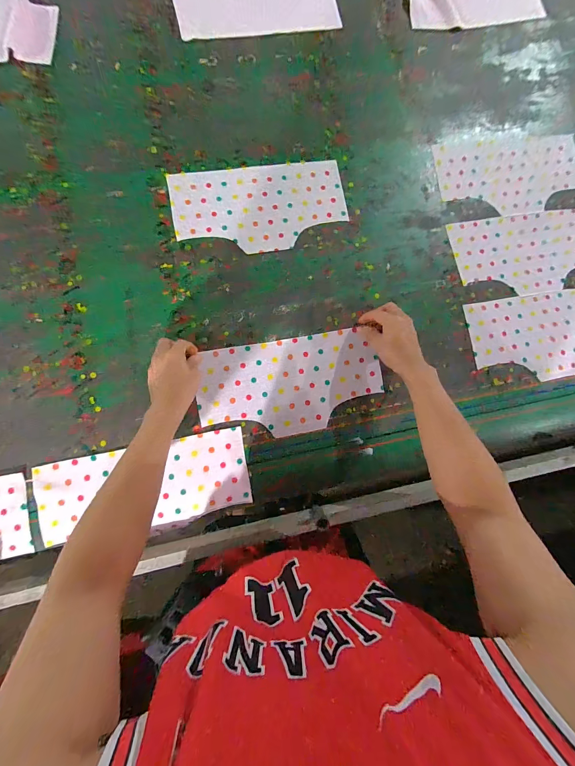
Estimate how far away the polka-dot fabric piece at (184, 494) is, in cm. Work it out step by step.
Edges: (37, 509), (247, 466)
True size ~ 34.5 cm
Size in the image = sqrt((247 - 37)**2 + (509 - 466)**2) = 214 px
Focal length ~ 320 px
Distance from the camera = focal length * true size / size in the image = 320 * 34.5 / 214 = 51.6 cm
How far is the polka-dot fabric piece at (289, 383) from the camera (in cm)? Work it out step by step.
Edges: (195, 401), (381, 371)
True size ~ 33.0 cm
Size in the image = sqrt((381 - 195)**2 + (401 - 371)**2) = 188 px
Distance from the camera = focal length * true size / size in the image = 320 * 33.0 / 188 = 56.2 cm
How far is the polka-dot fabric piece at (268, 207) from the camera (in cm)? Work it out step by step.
Edges: (171, 218), (345, 201)
True size ~ 32.5 cm
Size in the image = sqrt((345 - 171)**2 + (218 - 201)**2) = 175 px
Distance from the camera = focal length * true size / size in the image = 320 * 32.5 / 175 = 59.4 cm
